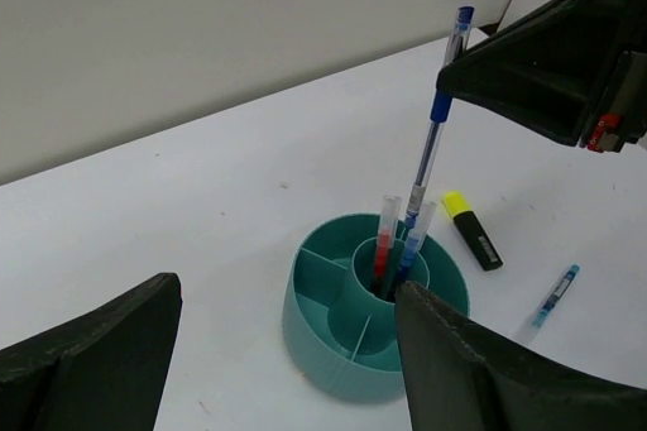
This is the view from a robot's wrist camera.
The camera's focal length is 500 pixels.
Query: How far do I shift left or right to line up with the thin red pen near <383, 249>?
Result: Right by 0.068m
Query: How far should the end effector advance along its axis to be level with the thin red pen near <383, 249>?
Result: 0.161m
